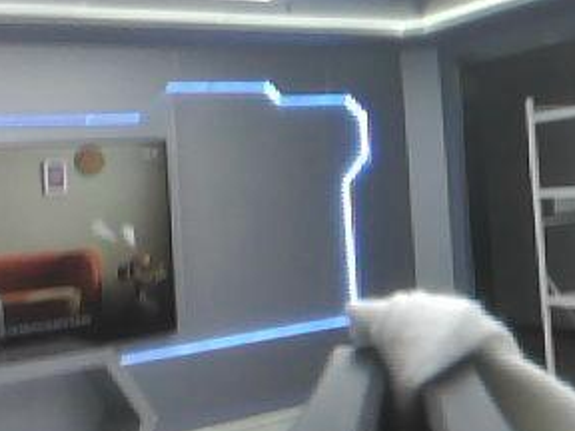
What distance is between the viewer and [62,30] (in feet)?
13.017

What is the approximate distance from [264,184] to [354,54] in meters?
0.820

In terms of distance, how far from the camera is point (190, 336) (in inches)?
165.87

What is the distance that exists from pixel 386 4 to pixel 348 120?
58.9 cm

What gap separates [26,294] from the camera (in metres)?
3.802

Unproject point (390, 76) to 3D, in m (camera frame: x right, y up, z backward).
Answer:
(0.504, 0.685, -4.809)

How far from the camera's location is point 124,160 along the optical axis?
4.019m

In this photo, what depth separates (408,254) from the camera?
4.794 metres

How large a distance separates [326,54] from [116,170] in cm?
120.1

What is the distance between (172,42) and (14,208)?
0.959 metres

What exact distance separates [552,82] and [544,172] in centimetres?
45.4

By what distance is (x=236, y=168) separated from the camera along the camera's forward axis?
14.244 ft

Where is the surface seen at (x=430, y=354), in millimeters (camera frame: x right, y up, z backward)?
(16, -15, -108)

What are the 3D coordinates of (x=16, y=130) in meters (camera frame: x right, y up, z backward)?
(-1.011, 0.326, -3.867)

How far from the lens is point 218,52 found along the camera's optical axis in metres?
4.311

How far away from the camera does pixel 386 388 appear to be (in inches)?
4.20

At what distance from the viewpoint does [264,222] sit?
440.3 cm

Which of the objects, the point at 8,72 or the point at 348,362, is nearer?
the point at 348,362

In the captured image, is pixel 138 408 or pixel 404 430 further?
pixel 138 408

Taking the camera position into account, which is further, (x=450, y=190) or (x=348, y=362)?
(x=450, y=190)

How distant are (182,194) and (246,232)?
0.339 meters
